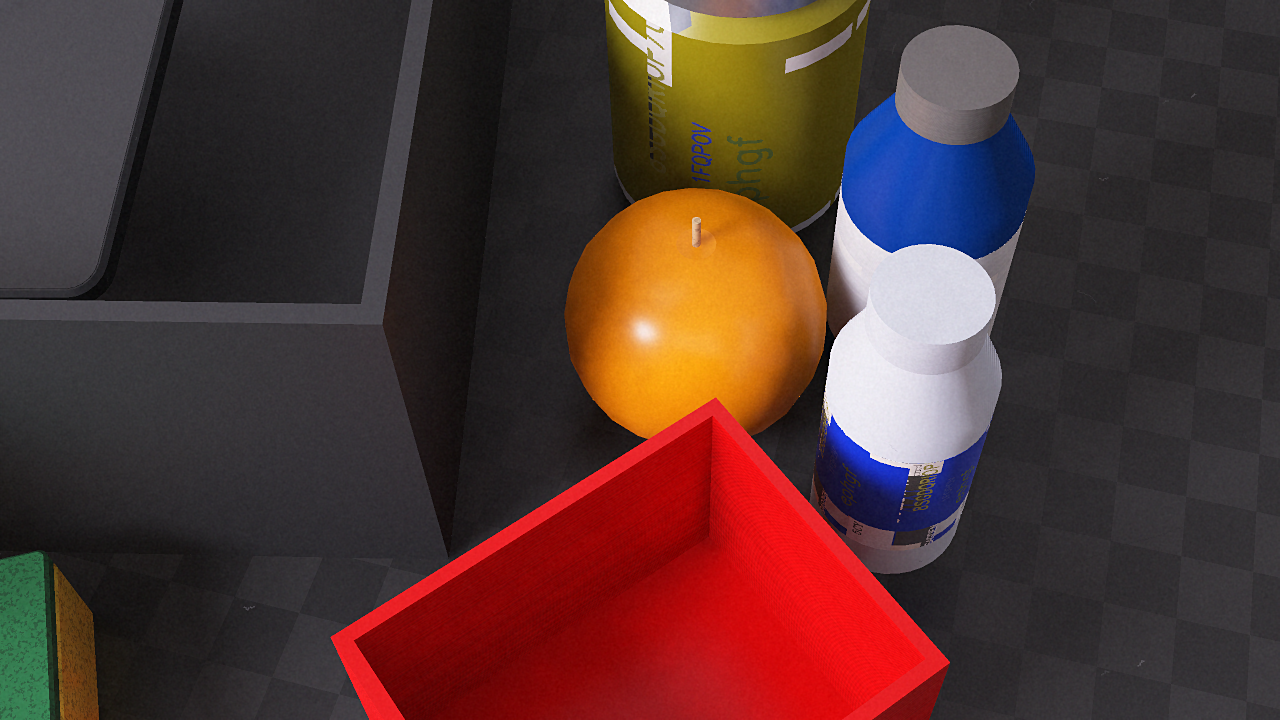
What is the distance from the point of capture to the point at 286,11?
576 mm

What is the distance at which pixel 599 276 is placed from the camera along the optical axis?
0.430m

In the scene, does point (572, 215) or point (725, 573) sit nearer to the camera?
point (725, 573)

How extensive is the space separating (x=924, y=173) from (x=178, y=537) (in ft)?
0.773

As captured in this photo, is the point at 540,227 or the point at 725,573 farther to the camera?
the point at 540,227

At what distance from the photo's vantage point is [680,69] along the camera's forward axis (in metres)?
0.443

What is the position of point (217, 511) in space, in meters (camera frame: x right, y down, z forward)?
(-0.119, 0.043, 0.429)

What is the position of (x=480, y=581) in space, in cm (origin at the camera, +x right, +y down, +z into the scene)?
(-4.0, 5.5, 37.9)

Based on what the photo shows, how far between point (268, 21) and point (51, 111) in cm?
13.2

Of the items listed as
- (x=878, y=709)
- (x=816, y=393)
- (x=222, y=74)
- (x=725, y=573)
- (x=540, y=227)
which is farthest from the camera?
(x=222, y=74)

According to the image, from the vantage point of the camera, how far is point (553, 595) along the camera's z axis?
411 mm

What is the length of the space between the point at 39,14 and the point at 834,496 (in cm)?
28.5

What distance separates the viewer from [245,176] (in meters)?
0.531

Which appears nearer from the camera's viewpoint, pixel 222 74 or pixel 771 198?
pixel 771 198

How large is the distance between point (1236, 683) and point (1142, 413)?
0.089m

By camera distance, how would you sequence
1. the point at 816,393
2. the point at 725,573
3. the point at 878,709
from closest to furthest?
1. the point at 878,709
2. the point at 725,573
3. the point at 816,393

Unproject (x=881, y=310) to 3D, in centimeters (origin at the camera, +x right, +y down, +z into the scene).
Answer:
(5.8, -1.2, 36.5)

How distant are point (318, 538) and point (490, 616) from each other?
2.82 inches

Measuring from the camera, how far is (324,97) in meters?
0.551

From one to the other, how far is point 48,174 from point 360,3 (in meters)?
0.167

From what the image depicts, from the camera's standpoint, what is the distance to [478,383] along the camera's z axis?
1.589 feet

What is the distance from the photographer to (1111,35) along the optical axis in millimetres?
563

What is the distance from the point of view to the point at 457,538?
0.454 meters
